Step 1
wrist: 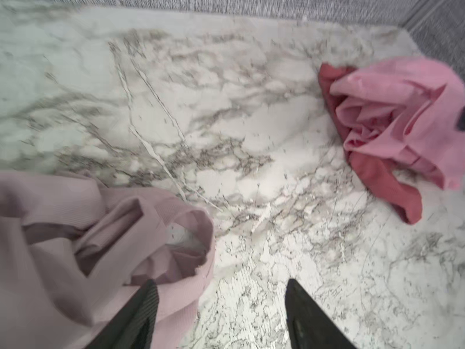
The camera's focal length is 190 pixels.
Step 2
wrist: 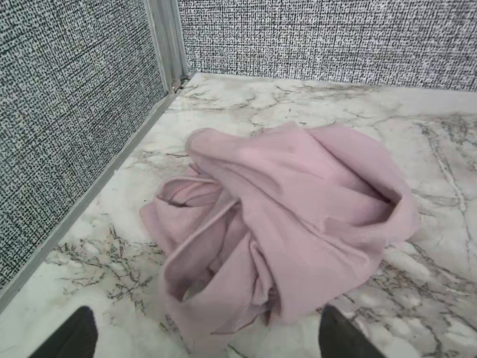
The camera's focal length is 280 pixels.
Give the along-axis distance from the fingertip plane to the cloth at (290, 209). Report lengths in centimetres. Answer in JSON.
{"result_cm": 9.7}
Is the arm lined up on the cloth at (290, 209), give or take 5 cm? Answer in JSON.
{"result": false}
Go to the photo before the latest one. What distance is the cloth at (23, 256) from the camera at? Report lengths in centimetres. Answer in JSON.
{"result_cm": 13.0}
